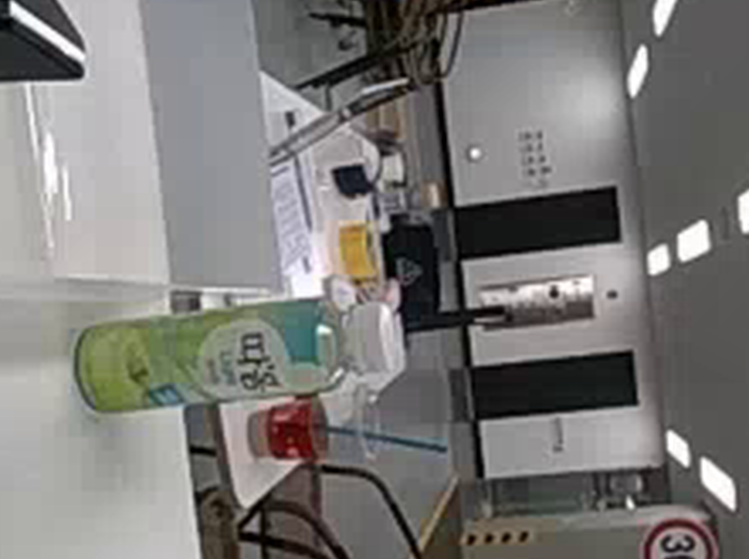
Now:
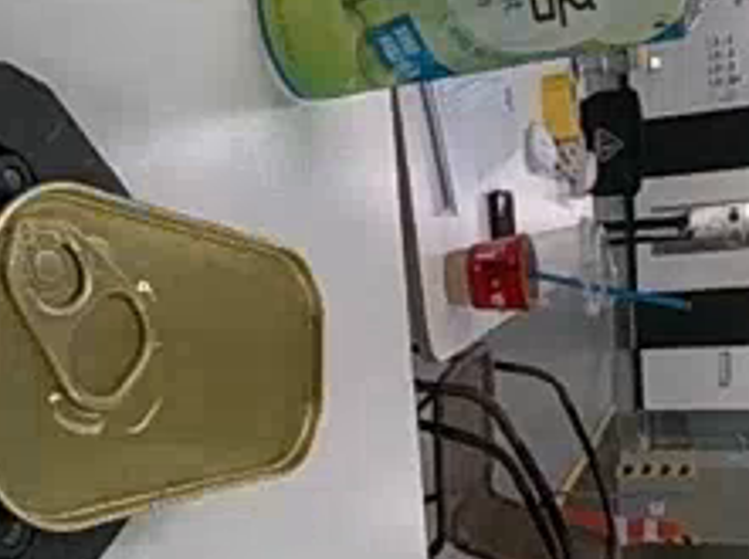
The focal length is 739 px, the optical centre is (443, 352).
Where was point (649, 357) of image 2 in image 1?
[487, 427]
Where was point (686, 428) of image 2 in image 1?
[526, 493]
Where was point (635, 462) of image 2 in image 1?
[478, 531]
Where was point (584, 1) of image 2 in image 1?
[272, 382]
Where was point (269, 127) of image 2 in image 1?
[81, 448]
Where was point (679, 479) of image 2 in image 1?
[519, 545]
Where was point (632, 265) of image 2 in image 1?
[466, 343]
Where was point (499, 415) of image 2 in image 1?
[320, 525]
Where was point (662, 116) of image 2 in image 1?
[481, 202]
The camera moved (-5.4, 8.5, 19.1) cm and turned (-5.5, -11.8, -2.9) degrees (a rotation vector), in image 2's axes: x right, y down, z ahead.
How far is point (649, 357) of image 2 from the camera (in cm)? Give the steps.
In image 1: (487, 427)
Lens distortion: small
Corrected for the turn = (487, 427) rotated by (5.5, 11.8, 2.9) degrees = (641, 363)
Disparity in x = 641 - 649 = -8 px, too small to triangulate
Depth by eye ≈ 854.8 cm
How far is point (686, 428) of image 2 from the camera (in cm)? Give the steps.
In image 1: (526, 493)
Lens distortion: small
Corrected for the turn = (526, 493) rotated by (5.5, 11.8, 2.9) degrees = (678, 433)
Disparity in x = 678 - 686 = -8 px, too small to triangulate
Depth by eye ≈ 848.2 cm
